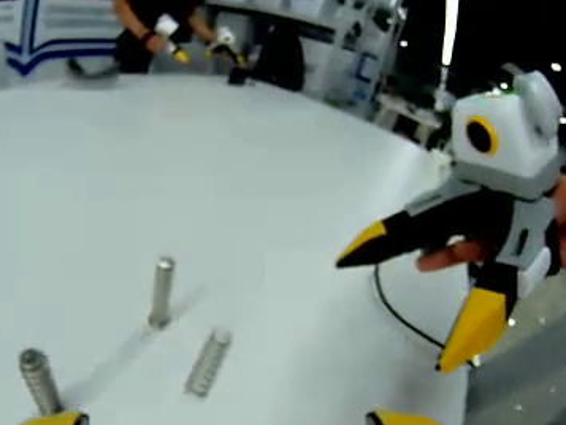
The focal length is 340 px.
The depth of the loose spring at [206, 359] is 20.6 cm.
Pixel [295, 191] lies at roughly 51.8 cm from the camera.
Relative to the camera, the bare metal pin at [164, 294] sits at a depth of 20.9 cm.
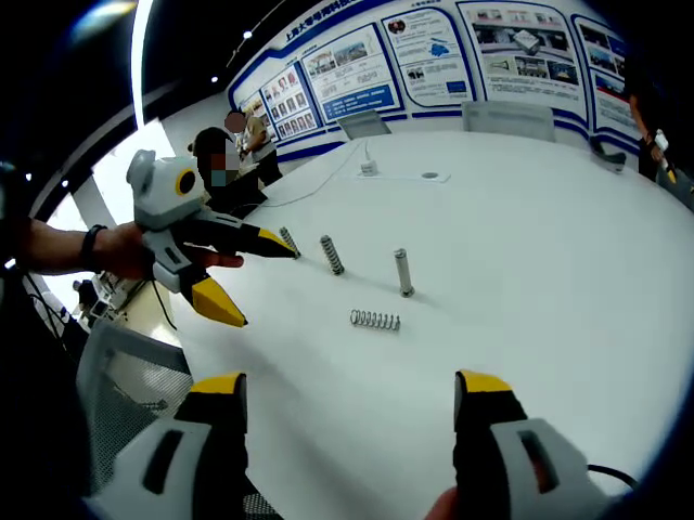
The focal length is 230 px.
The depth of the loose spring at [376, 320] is 23.2 cm.
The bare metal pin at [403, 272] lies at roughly 22.7 cm from the camera.
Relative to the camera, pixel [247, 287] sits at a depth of 35.6 cm.
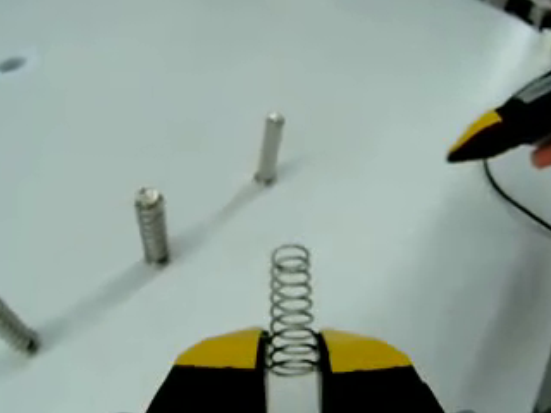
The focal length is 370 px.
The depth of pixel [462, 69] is 52.6 cm.
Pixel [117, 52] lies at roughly 38.2 cm from the camera.
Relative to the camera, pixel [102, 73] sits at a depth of 34.9 cm.
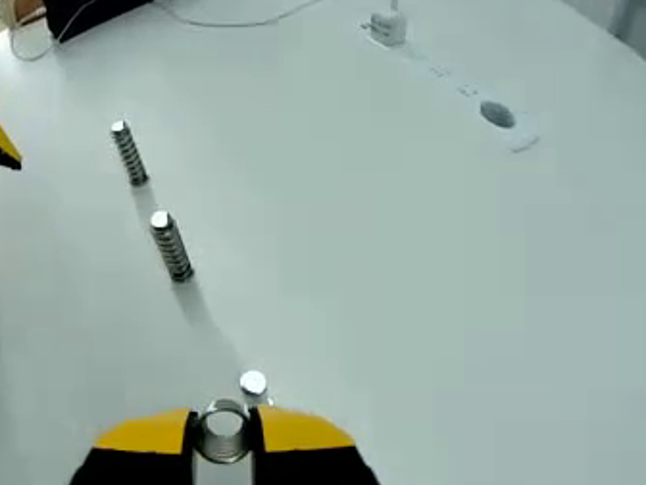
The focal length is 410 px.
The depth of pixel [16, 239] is 25.7 cm.
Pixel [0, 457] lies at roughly 16.4 cm from the camera.
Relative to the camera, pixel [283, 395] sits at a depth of 21.6 cm.
